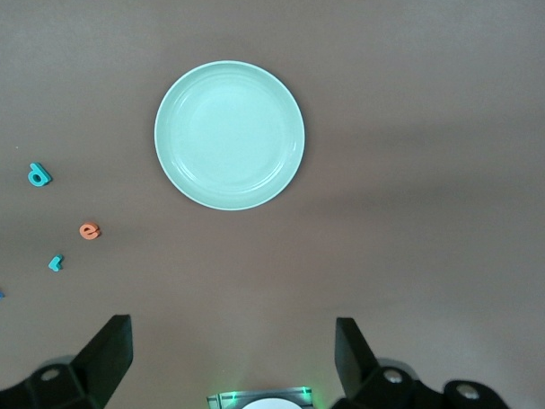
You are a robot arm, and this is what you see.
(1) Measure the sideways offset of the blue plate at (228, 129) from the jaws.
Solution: Left by 3 cm.
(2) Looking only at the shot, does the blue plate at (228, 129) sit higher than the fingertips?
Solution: Yes.
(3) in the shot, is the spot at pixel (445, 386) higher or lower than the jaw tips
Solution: Lower.
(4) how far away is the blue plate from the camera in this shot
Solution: About 48 cm.
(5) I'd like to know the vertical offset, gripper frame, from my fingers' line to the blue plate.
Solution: Up by 12 cm.
